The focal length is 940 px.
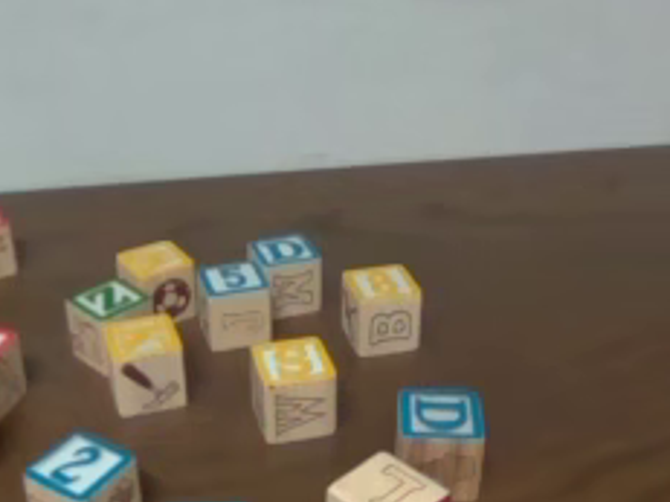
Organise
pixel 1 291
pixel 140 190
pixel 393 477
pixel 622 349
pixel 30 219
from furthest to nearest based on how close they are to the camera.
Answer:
pixel 140 190, pixel 30 219, pixel 1 291, pixel 622 349, pixel 393 477

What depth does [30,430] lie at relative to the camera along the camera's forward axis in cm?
38.4

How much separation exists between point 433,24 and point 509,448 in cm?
31.8

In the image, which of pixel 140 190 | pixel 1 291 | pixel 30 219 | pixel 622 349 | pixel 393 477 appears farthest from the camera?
pixel 140 190

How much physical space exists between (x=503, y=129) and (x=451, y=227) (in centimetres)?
12.3

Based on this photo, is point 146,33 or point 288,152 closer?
point 146,33

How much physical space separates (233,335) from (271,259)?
4.2 cm

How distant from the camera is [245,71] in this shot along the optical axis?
0.599 meters

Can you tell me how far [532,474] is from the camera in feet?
1.209

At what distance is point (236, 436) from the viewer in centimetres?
38.5

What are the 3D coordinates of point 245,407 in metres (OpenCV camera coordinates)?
(-0.039, 0.068, 0.402)

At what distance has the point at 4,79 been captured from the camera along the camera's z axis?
57.0 cm

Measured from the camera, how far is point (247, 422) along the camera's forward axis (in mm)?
393

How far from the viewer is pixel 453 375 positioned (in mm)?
428

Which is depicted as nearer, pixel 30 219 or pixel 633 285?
pixel 633 285

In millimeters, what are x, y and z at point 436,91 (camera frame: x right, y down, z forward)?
(65, -104, 631)

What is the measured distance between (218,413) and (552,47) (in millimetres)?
362

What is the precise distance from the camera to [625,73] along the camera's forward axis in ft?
2.138

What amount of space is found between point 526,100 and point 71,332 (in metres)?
0.358

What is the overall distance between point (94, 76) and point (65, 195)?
78 millimetres

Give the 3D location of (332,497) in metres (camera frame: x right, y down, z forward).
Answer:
(-0.002, 0.083, 0.313)

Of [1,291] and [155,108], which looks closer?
[1,291]

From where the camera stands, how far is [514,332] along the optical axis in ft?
1.511
